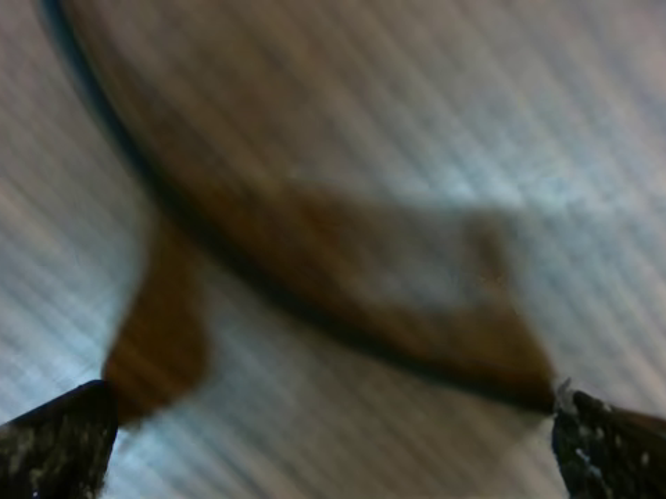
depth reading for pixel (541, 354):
0.10m
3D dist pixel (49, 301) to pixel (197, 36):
0.06m
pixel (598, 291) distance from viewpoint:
0.09m
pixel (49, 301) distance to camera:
0.09m
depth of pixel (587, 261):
0.09m
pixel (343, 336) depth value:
0.10m
